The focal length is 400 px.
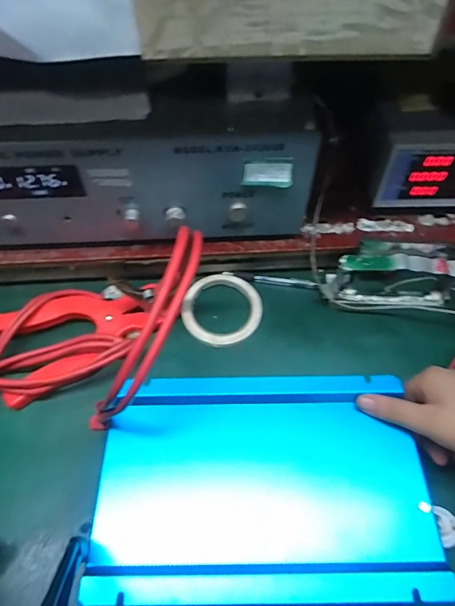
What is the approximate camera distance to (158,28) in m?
0.281

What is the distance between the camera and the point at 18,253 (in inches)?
19.22

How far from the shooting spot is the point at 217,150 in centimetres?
38.8

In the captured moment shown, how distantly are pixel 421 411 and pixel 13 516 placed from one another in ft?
1.279

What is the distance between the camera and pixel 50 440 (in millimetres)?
425

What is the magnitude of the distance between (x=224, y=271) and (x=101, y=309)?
162mm

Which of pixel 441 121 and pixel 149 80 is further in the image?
pixel 441 121

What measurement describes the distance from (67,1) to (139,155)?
0.445 feet

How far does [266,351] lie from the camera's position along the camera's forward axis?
0.478 m

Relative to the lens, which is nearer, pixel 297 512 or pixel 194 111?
pixel 297 512

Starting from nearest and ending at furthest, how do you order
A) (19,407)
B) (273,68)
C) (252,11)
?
(252,11) < (273,68) < (19,407)

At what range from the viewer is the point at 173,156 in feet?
1.283

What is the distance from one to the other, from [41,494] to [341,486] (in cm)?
29.1

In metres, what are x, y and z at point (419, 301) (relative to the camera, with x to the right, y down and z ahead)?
(0.235, -0.003, 0.495)

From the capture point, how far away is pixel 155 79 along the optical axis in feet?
1.386

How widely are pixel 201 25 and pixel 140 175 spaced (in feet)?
0.523

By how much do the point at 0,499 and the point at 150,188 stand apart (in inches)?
13.49

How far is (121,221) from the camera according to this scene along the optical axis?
0.460 meters

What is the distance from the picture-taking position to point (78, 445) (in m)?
0.424

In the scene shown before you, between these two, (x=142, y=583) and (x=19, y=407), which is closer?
(x=142, y=583)

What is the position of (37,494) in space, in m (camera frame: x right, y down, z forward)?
(-0.187, 0.189, 0.402)

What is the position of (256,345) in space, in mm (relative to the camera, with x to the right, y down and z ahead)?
(35, 50, 482)

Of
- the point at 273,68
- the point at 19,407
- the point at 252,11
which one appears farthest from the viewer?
the point at 19,407
